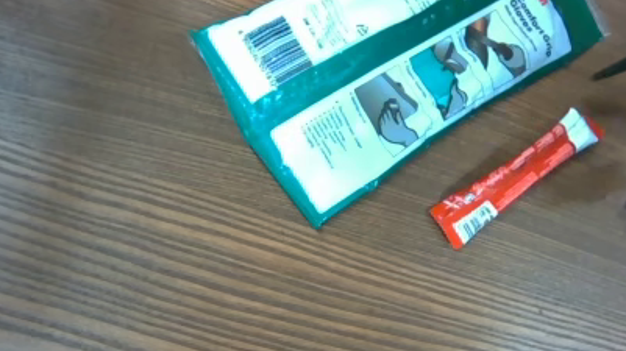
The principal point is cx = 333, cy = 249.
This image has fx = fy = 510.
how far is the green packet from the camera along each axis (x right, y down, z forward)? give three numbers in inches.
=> (1.0, -4.9, 12.9)
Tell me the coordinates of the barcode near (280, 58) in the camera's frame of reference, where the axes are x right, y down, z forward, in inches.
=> (-1.3, -4.6, 12.3)
